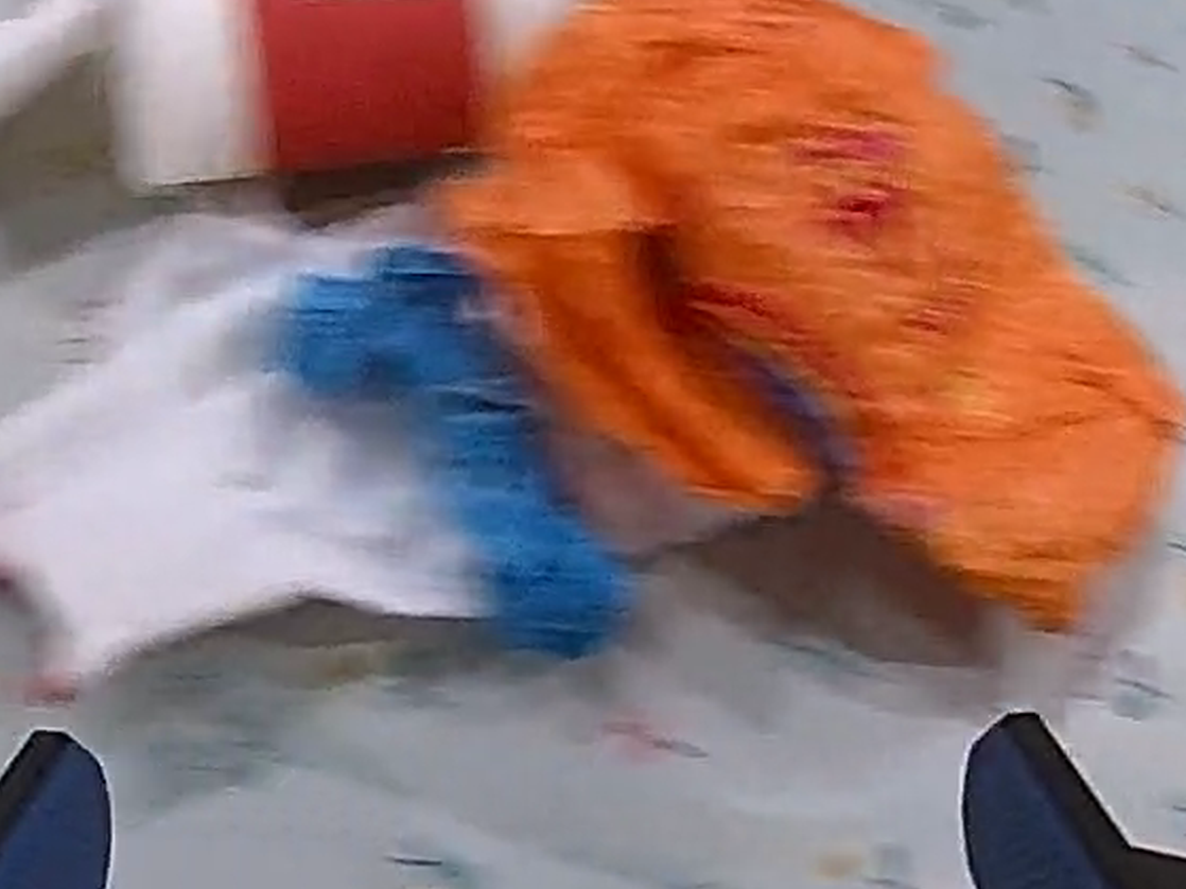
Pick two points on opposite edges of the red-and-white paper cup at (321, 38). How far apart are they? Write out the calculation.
Real size ≈ 8.1 cm
Opposite edges: (109, 38), (537, 38)
Size in the image = 537 − 109 = 428 px
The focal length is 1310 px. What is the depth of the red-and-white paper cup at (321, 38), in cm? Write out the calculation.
Distance = focal length × real size / size in the image = 1310 × 8.1 / 428 = 24.8 cm
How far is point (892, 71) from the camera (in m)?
0.248
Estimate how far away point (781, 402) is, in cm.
23.0
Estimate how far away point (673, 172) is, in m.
0.225
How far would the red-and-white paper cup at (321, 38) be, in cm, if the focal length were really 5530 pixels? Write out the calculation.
Distance = focal length × real size / size in the image = 5530 × 8.1 / 428 = 104.7 cm
